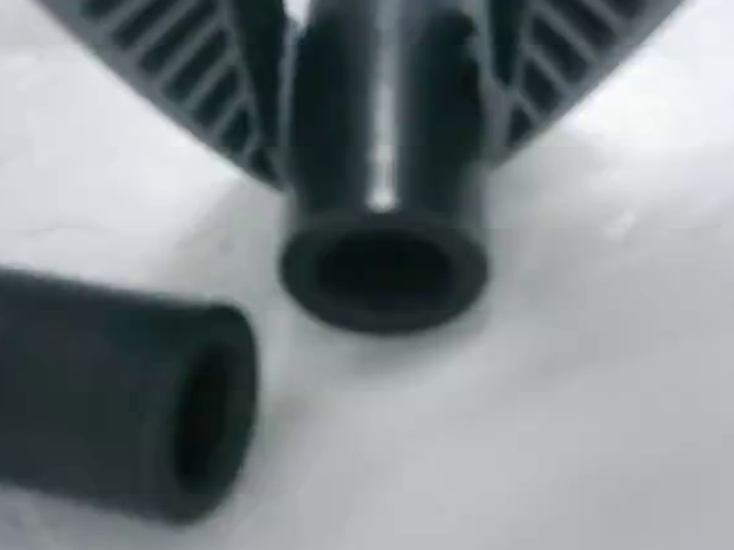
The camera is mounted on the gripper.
How far is the black sleeve at (386, 218) from where the picture was taken?

70 millimeters.

How far is the surface at (499, 44) from where the picture was taken?

68 millimeters.

How far is the surface at (162, 56) from where the picture was taken?

64 millimeters.

How far is the surface at (172, 97) from where the picture was taken?

67 millimeters.

How far is the surface at (204, 126) from where the picture was taken?

72 millimeters.

How far is the surface at (402, 77) from where the picture was taken?

74 millimeters.

